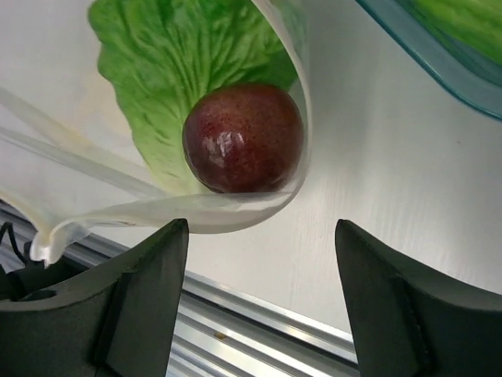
### What is the separation between the fingertips and the cucumber? (Unit: m)
0.180 metres

### How far is the fingertip position from the dark red round fruit located at 244,131? (Unit: m)
0.045 metres

### How far does the hand need to go straight ahead to be even with the bag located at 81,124? (Unit: m)
0.286 metres

### Tell me whether the bag is left or right of the end effector.
Left

